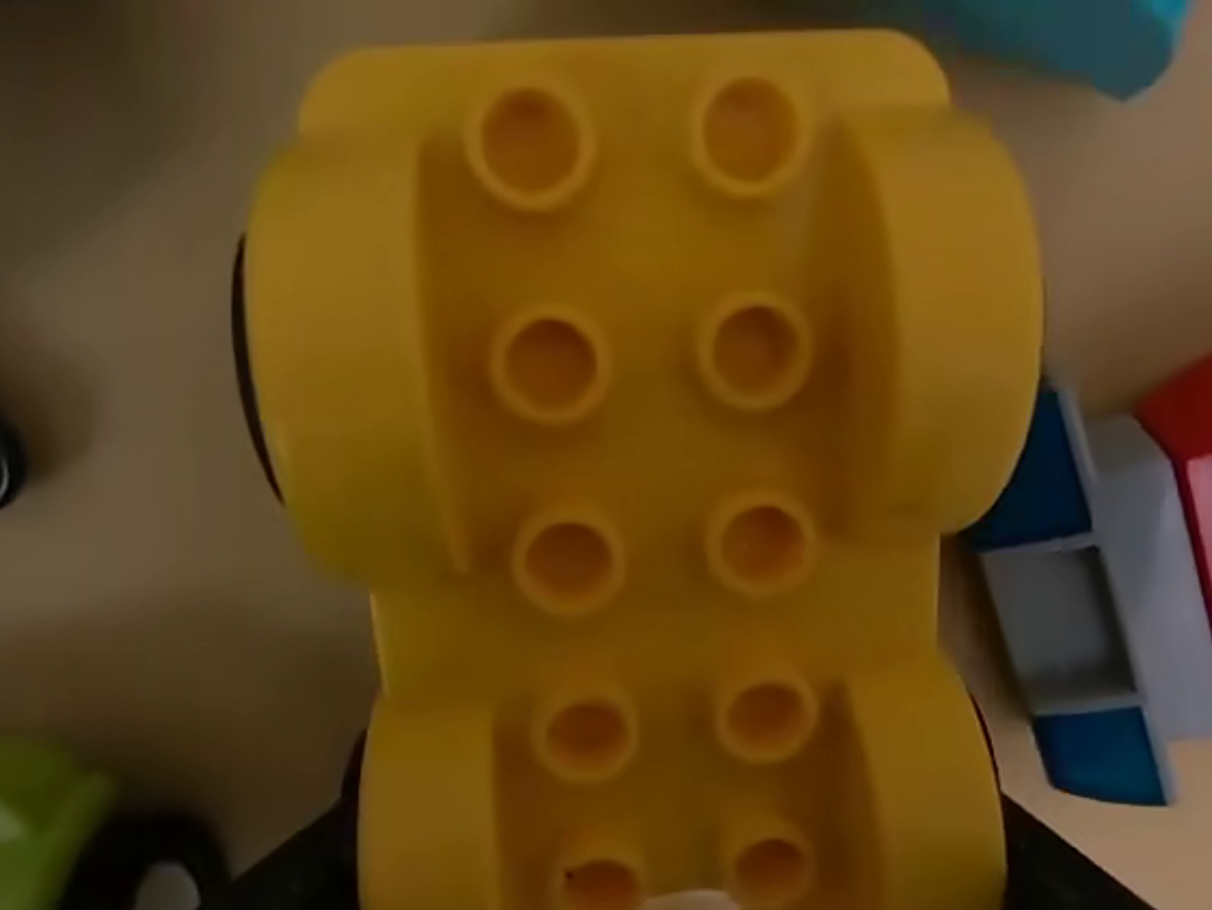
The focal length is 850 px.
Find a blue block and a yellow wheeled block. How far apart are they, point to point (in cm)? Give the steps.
Blue block: pixel (1100, 755), depth ≈ 9.5 cm
Yellow wheeled block: pixel (642, 336), depth ≈ 6.5 cm
Offset across the image ≈ 6.5 cm
Depth offset = 9.5 − 6.5 = 3.0 cm
Straight-line distance = √(offset across the image² + depth offset²) = √(6.5² + 3.0²) = 7.2 cm
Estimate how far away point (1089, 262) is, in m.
0.092
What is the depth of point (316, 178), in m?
0.057
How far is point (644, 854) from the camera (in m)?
0.077
